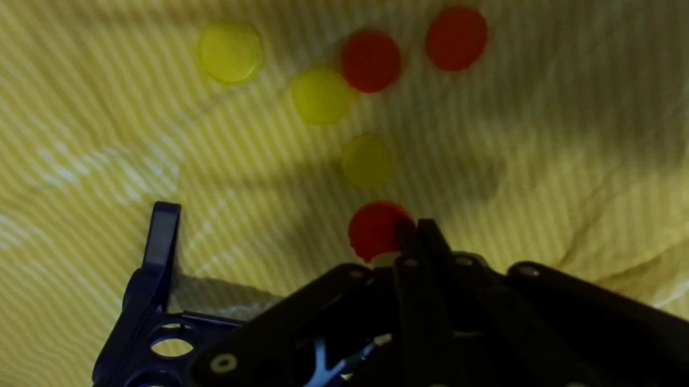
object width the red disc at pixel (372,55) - 0.032 meters
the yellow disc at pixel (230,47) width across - 0.030 meters
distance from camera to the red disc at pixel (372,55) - 0.208 meters
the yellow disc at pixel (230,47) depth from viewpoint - 0.194 meters
